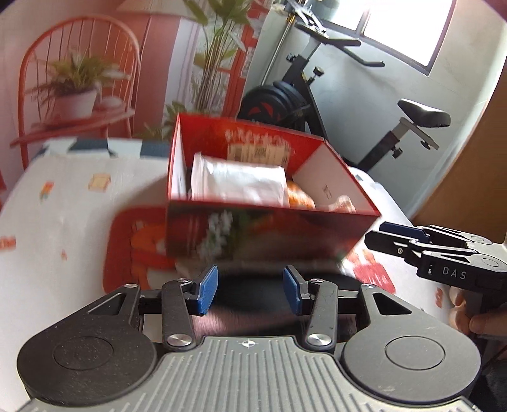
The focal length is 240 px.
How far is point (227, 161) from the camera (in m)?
0.470
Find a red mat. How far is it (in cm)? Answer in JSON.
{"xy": [136, 250], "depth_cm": 32.0}
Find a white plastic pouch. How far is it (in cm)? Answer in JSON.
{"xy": [241, 185], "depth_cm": 33.3}
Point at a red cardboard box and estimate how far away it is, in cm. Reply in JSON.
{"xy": [253, 234], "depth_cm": 29.6}
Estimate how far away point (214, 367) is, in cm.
5.0
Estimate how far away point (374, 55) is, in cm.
93.3
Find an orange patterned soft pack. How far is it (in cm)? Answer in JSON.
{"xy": [299, 198], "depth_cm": 41.8}
